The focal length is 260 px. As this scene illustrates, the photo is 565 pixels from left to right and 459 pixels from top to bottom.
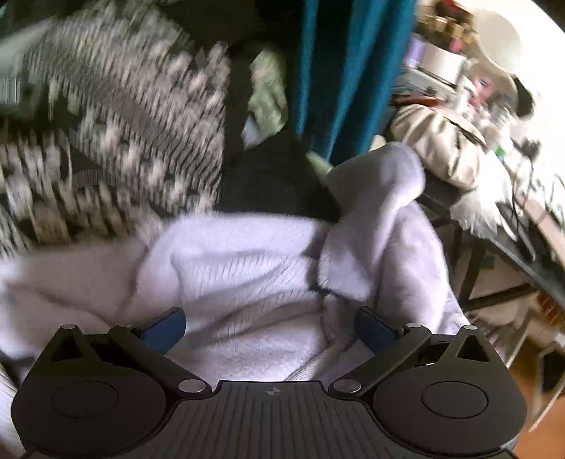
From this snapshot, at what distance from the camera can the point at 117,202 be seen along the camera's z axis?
15.7 cm

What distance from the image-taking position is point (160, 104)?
6.53 inches

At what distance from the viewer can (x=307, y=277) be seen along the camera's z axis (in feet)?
0.555

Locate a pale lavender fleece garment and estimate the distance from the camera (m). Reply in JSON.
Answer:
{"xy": [248, 275], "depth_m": 0.158}

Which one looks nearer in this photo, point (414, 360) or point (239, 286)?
point (414, 360)

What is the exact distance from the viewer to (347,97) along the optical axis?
296 millimetres

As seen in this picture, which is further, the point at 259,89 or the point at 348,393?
the point at 259,89

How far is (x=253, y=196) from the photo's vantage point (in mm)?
215

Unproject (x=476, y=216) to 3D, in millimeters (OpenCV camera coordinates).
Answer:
(354, -51, 354)

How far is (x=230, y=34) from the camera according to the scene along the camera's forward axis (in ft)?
0.618

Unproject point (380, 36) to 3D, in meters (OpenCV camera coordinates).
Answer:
(0.137, -0.263, 0.234)

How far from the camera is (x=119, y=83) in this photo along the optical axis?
13.8 cm

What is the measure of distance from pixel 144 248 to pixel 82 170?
70 millimetres

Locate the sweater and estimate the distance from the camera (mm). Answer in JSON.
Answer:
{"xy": [116, 123], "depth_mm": 144}

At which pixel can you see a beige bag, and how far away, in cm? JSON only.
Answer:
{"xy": [441, 141], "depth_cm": 39.0}

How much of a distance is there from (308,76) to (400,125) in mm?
269

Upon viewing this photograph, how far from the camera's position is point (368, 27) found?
207 millimetres

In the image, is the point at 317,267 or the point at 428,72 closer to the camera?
the point at 317,267

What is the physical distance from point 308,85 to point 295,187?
168mm

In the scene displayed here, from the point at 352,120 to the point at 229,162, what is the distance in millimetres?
243

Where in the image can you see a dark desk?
[511,246]
